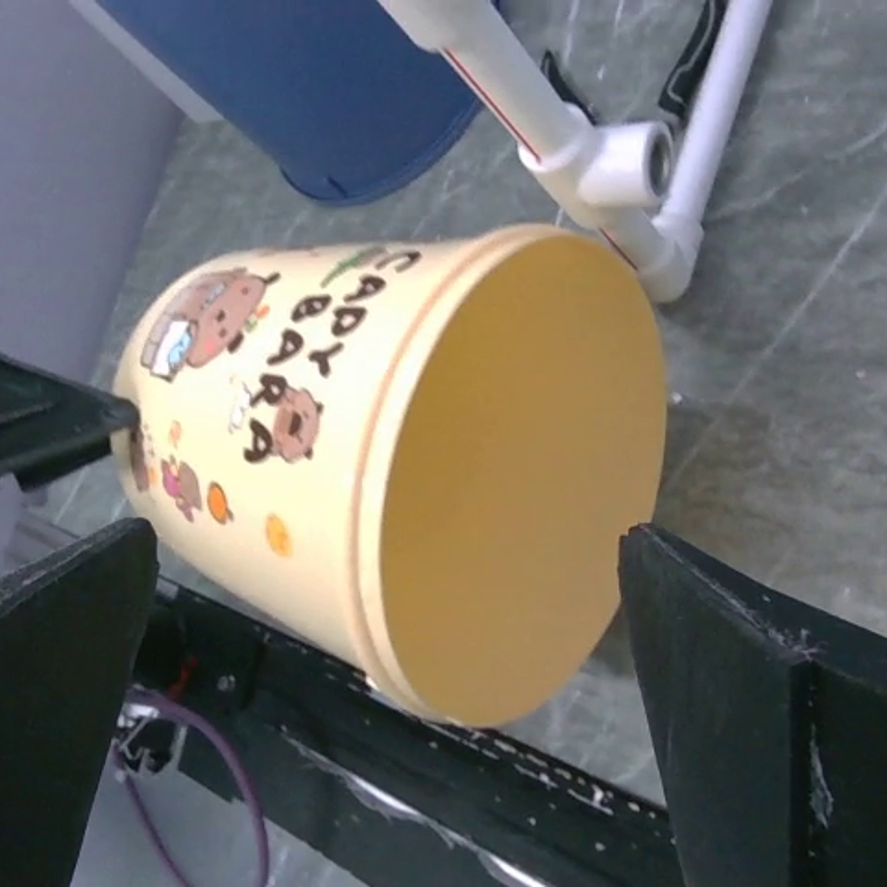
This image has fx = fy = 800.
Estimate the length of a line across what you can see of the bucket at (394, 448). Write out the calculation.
Real size ≈ 28.7 cm
Opposite edges: (137, 510), (660, 461)
Apparent size = √((660 - 137)² + (510 - 461)²) = 525 px
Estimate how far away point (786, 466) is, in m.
0.44
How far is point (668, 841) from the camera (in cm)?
41.7
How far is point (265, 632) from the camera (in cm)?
60.9
